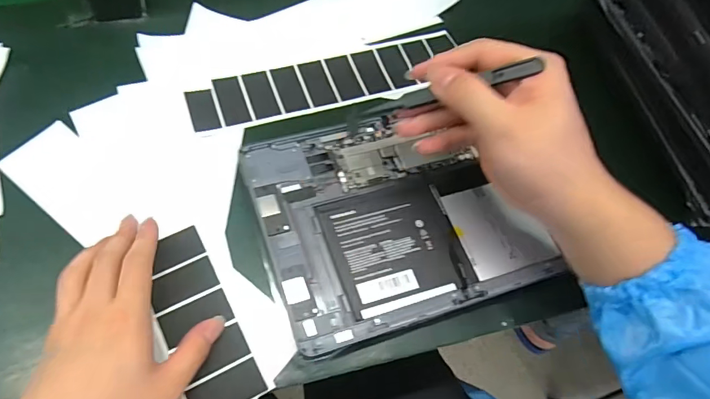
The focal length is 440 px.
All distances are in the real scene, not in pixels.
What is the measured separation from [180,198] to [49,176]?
0.104 metres

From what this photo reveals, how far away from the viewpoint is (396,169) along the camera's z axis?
362mm

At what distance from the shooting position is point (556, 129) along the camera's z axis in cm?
26.5

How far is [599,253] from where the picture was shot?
0.928 ft

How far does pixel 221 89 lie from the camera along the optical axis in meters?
0.375

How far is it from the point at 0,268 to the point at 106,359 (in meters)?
0.136

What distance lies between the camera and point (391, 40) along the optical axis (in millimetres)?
444

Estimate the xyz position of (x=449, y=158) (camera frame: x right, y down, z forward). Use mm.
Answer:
(75, -33, 375)

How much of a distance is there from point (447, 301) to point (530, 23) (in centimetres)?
40.9

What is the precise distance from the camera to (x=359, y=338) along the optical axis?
297mm

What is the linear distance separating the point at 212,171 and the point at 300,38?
16.3 centimetres

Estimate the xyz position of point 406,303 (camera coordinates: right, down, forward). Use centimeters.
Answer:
(3.4, 7.4, 31.2)

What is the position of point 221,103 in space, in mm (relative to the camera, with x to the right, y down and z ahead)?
(-117, -83, 370)

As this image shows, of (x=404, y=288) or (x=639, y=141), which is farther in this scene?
(x=639, y=141)

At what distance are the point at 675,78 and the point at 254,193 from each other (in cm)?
35.4

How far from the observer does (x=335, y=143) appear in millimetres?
360

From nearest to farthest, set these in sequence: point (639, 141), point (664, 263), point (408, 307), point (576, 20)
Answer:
point (664, 263), point (408, 307), point (639, 141), point (576, 20)

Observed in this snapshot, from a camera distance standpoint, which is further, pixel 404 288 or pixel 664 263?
pixel 404 288

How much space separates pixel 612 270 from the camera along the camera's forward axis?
0.281 metres

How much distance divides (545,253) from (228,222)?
0.798ft

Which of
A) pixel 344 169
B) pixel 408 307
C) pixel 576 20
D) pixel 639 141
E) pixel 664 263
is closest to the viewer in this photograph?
pixel 664 263

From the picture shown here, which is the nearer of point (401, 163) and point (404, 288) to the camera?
point (404, 288)

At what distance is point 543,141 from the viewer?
0.868ft
